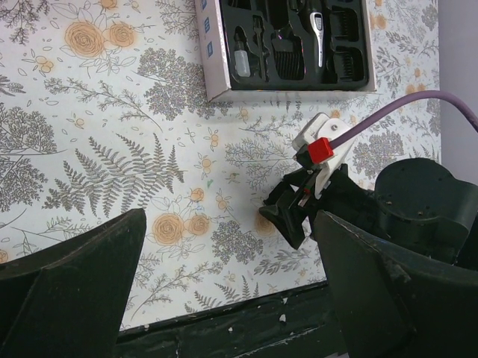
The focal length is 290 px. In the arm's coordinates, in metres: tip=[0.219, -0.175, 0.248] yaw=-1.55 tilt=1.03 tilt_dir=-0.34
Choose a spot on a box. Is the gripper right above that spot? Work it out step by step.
Box: at (213, 71)
Spot straight below the gripper: (134, 205)
Error right in the picture: about 0.081 m
Error up in the picture: about 0.166 m
Picture right, in the arm's axes = (cos(yaw), sin(yaw)) = (cos(-1.55), sin(-1.55)) = (0.021, -1.000)
Picture up, in the arm's axes = (-sin(yaw), cos(yaw)) = (1.000, 0.021)
Move = error right * picture right + error up * picture up = 0.081 * (0.021, -1.000) + 0.166 * (1.000, 0.021) = (0.168, -0.078) m
Target = tip + move = (0.219, -0.175) + (0.168, -0.078) = (0.387, -0.253) m
Length of the move = sqrt(0.168^2 + (-0.078)^2) = 0.185 m
Lined up (within 0.02 m)? 0.185 >= 0.02, so no
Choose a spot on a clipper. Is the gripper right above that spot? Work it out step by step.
Clipper: at (317, 33)
Spot straight below the gripper: (134, 205)
Error right in the picture: about 0.234 m
Error up in the picture: about 0.247 m
Picture right, in the arm's axes = (cos(yaw), sin(yaw)) = (cos(-1.55), sin(-1.55)) = (0.021, -1.000)
Picture up, in the arm's axes = (-sin(yaw), cos(yaw)) = (1.000, 0.021)
Move = error right * picture right + error up * picture up = 0.234 * (0.021, -1.000) + 0.247 * (1.000, 0.021) = (0.252, -0.229) m
Target = tip + move = (0.219, -0.175) + (0.252, -0.229) = (0.471, -0.404) m
Length of the move = sqrt(0.252^2 + (-0.229)^2) = 0.341 m
Lined up (within 0.02 m)? 0.341 >= 0.02, so no
